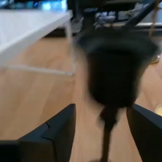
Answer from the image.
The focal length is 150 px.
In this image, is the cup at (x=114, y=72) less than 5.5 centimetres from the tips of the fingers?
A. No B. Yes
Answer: B
